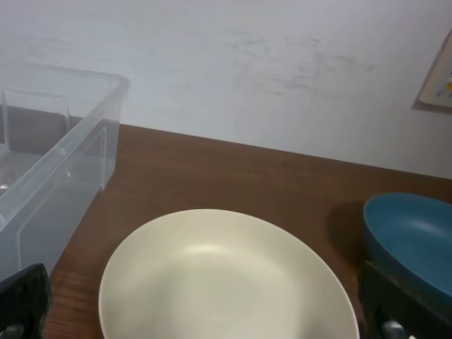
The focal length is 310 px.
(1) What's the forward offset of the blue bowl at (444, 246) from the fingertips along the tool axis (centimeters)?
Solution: 24.8
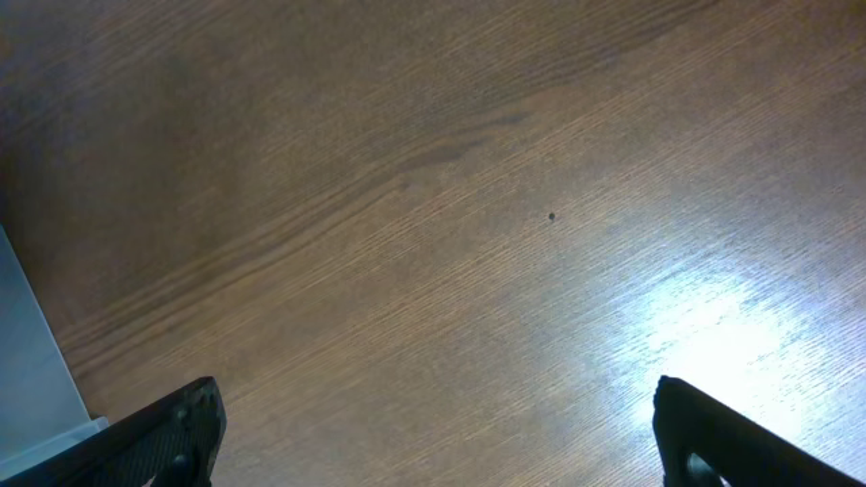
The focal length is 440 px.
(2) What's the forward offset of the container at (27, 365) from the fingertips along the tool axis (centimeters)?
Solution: 17.5
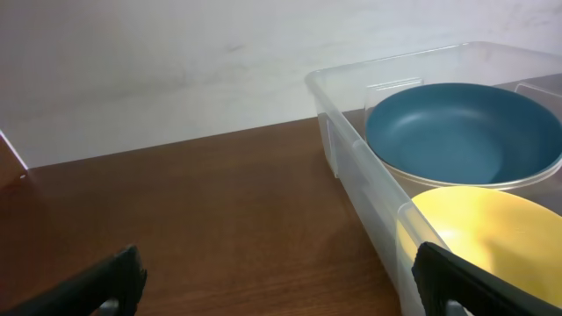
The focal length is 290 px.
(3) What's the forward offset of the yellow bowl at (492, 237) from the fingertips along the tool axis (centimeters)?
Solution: 12.3
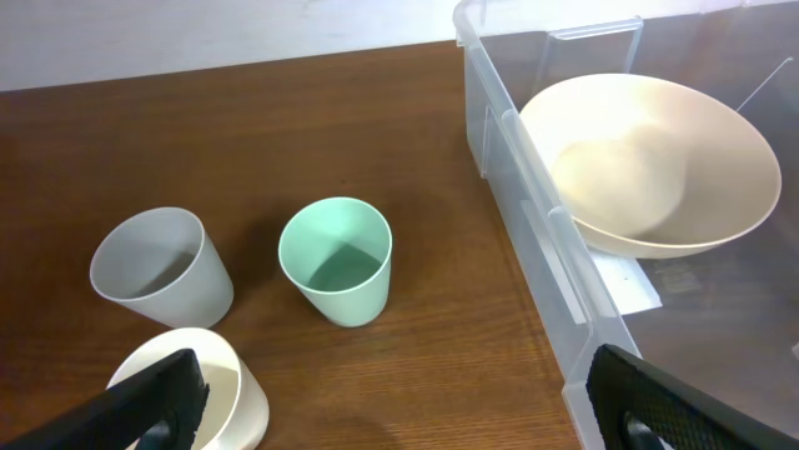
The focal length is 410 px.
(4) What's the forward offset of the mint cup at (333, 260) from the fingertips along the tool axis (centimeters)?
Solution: 22.1
